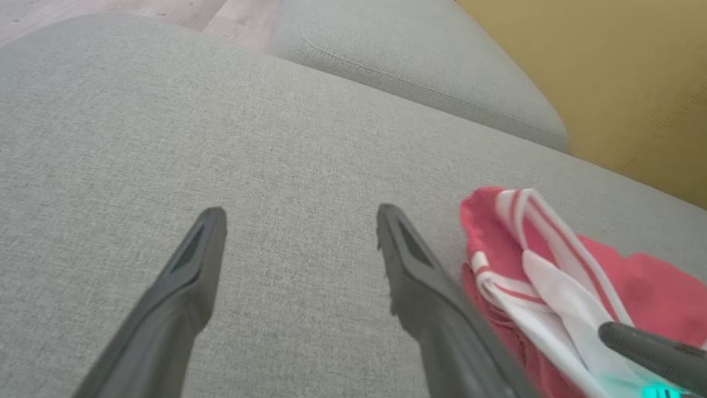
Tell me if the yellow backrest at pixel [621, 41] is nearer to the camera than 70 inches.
yes
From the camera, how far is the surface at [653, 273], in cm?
26.0 centimeters
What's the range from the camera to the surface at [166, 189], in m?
0.214 meters
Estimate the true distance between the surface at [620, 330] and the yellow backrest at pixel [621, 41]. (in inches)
31.4 inches
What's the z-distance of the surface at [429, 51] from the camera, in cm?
69.1 centimeters
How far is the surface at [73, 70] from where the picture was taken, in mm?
268 millimeters
